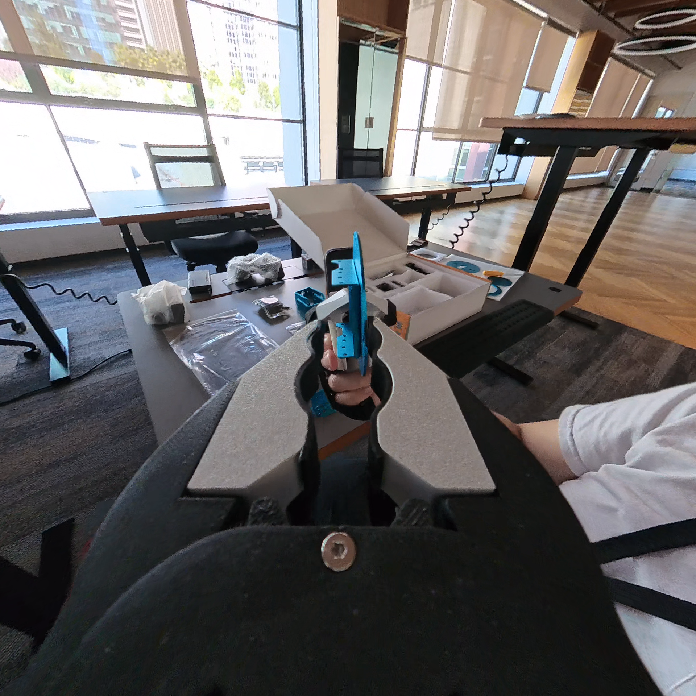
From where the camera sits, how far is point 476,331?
687mm

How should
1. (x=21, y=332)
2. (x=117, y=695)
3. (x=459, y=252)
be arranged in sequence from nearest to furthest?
(x=117, y=695), (x=459, y=252), (x=21, y=332)

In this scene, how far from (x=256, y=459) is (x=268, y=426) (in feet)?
0.033

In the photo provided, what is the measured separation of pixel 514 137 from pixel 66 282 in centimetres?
328.4

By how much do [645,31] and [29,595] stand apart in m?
8.070

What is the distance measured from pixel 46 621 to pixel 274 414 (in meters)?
1.156

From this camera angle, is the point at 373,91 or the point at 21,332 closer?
the point at 21,332

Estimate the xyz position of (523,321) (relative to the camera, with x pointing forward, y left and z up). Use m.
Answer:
(0.734, -0.441, 0.066)

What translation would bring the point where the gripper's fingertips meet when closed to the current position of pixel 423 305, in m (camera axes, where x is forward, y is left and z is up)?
(0.621, -0.200, 0.098)

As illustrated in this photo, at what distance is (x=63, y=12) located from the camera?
2.215 m

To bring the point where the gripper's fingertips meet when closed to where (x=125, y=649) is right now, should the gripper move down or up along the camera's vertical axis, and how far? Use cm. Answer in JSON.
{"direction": "down", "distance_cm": 5.6}

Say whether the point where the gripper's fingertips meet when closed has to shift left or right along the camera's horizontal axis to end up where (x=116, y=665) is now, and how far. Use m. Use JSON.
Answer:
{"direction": "left", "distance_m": 0.030}

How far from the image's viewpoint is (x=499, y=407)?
1483 mm

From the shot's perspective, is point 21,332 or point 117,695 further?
point 21,332

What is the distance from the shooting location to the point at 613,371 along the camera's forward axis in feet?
5.747

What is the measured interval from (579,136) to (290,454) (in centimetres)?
157.4

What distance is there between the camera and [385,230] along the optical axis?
976mm

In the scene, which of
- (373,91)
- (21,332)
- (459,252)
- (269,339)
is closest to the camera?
(269,339)

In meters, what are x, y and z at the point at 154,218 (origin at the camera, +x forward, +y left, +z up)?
(1.326, 0.877, 0.587)

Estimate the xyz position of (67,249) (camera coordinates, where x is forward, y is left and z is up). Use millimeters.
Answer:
(2665, 2556, 895)

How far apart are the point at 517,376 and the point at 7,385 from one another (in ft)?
8.744

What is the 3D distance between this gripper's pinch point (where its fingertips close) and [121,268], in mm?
3363

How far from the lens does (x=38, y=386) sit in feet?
4.804

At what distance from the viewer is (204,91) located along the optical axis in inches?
115.33

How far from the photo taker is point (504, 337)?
2.206ft

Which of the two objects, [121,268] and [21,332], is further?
[121,268]

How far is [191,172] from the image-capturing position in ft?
6.597
